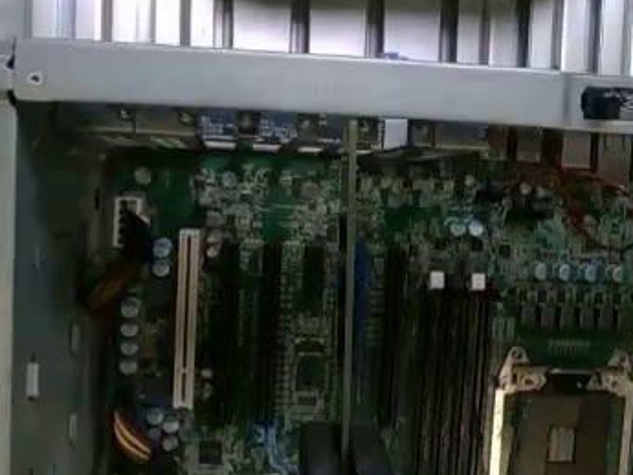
For this image, determine the depth of the spot at <375, 276>. Use cm. Answer: ~36.8 cm
distance from camera to the spot at <263, 329>, in cm? Answer: ~36.0 cm
If I'm looking through this camera, how far away is the spot at <591, 6>, in cm? Answer: ~39.4 cm
More than 50 cm between the camera and the spot at <6, 430>? True or false? Answer: false
